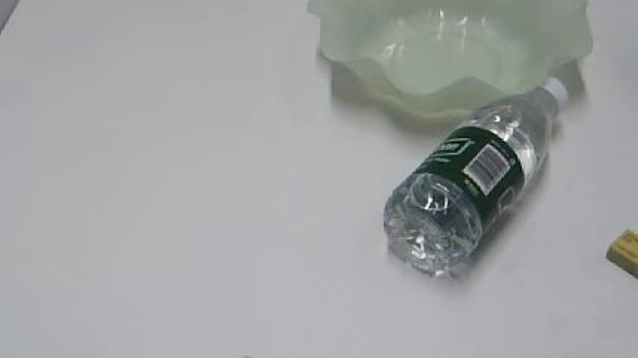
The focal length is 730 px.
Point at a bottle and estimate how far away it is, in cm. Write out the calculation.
Position in the image: (470, 179)
Opposite edges: (437, 145), (514, 210)
Size in the image = √((514 − 437)² + (210 − 145)²) = 101 px
Actual size ≈ 6.3 cm
Distance = focal length × actual size / size in the image = 730 × 6.3 / 101 = 45.5 cm
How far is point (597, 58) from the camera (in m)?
0.609
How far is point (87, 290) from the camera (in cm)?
44.4
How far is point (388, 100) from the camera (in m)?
0.567
